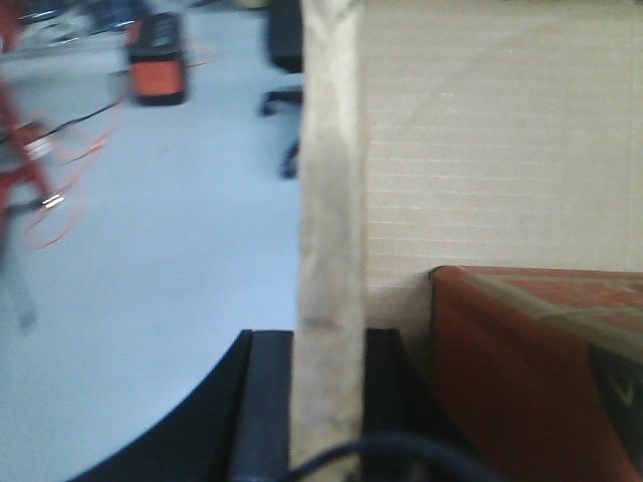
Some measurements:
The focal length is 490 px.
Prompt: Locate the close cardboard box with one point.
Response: [333, 251]

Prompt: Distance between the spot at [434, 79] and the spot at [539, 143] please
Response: 2.5 inches

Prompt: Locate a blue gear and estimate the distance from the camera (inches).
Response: no blue gear in view

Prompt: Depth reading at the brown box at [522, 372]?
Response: 6.8 inches

